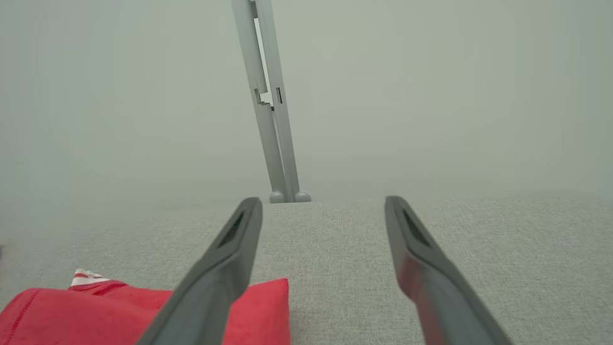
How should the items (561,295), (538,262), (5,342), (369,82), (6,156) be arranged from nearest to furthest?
(5,342)
(561,295)
(538,262)
(369,82)
(6,156)

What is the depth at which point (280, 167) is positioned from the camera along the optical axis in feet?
2.626

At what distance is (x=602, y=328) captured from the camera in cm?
22.6

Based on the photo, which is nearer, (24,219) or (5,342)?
(5,342)

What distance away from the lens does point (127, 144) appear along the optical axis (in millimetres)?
831

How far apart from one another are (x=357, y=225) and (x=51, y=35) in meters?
0.851

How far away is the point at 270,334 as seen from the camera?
0.697 ft

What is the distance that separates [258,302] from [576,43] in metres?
0.765

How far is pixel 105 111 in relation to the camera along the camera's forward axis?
799 millimetres

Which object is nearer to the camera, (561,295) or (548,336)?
(548,336)

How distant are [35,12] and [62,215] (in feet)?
1.883

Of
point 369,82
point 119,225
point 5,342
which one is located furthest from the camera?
point 369,82

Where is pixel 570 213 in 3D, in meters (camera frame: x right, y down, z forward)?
(0.334, 0.051, 0.378)

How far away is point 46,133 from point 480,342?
109.4 centimetres

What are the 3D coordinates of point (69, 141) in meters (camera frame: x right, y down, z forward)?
(-0.645, -0.084, 0.849)

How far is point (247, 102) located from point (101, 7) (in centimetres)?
38.2

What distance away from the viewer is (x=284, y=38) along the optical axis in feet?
2.188

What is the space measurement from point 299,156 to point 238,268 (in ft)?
2.258

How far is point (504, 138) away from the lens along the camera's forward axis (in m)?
0.688

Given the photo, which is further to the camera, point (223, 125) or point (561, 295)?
point (223, 125)

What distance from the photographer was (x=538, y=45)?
0.608 meters

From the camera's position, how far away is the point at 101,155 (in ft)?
2.805

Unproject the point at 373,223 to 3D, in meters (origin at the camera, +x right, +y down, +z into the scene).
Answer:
(0.088, 0.066, 0.403)
